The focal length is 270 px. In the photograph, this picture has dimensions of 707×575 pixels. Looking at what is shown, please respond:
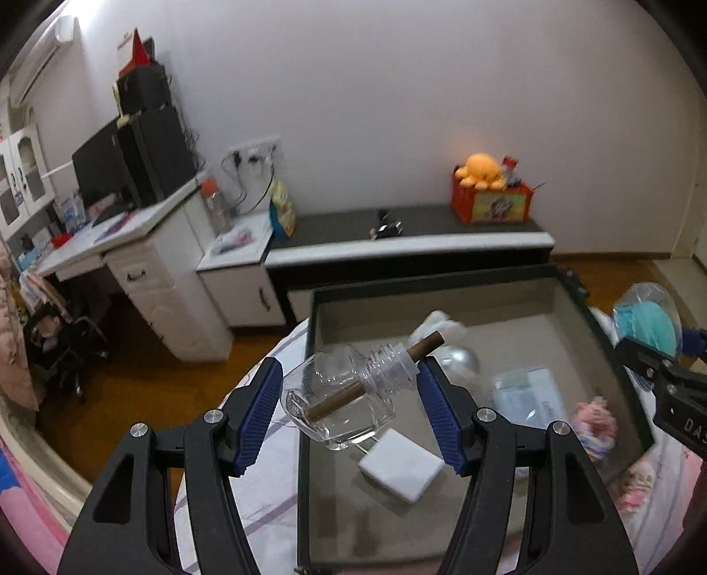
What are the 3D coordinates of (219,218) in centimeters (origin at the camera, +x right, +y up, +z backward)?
(-57.2, 32.6, -110.2)

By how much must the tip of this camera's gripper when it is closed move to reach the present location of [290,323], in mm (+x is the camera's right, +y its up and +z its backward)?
(-250, -107, -1065)

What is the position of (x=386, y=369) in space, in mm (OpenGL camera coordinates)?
(16, -32, -108)

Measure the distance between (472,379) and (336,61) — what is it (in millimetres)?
1136

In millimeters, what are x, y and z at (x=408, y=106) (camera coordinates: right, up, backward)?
(251, 748, -902)

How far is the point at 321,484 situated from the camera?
16.2cm

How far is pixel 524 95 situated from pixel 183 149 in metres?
1.527

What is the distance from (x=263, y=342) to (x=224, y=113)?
3.497 feet

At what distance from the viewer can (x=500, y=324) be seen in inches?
10.32

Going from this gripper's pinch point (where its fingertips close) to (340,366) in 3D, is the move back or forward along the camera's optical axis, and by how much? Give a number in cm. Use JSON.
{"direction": "back", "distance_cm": 2.0}

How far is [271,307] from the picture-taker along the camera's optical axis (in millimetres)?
1106

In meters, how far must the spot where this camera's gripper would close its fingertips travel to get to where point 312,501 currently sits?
0.105

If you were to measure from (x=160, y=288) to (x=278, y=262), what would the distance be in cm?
46.9

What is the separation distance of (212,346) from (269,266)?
0.466 meters

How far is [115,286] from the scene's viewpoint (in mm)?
1615

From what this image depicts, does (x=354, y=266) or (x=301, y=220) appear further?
(x=301, y=220)

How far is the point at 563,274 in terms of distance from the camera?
23.2 centimetres

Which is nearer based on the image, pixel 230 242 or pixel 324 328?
pixel 324 328

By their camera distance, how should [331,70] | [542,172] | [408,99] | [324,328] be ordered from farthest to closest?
[542,172] → [408,99] → [331,70] → [324,328]

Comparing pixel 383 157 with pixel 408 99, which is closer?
pixel 408 99

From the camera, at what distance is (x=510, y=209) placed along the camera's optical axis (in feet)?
3.150

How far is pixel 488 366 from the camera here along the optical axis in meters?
0.229

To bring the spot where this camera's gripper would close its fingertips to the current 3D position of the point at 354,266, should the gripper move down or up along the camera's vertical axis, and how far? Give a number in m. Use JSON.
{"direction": "up", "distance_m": 0.124}

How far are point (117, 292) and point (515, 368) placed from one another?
251.3 centimetres

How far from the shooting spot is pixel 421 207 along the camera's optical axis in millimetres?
1165

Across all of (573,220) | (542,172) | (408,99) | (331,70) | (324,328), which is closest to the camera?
(324,328)

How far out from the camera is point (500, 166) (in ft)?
3.390
